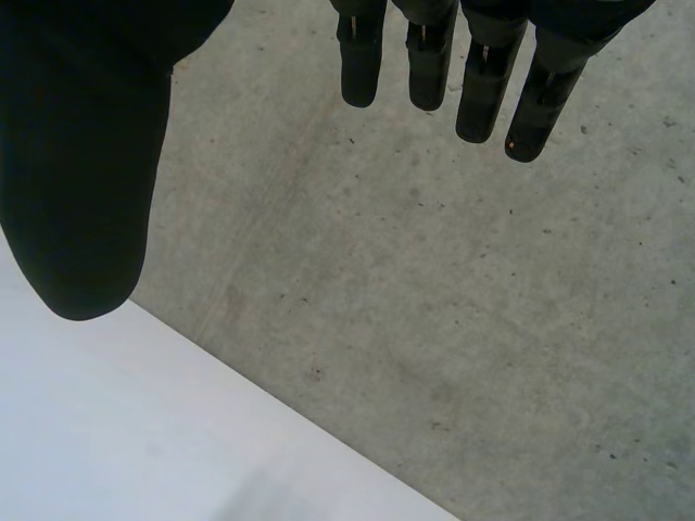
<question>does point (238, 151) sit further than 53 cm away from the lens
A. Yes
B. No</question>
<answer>A.</answer>
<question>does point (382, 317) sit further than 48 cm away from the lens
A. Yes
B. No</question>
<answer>A.</answer>
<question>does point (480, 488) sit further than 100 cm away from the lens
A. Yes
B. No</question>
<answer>B.</answer>
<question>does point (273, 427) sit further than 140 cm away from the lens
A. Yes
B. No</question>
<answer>B.</answer>
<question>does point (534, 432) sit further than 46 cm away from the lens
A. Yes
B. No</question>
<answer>A.</answer>
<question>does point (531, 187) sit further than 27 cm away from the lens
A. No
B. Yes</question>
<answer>B.</answer>
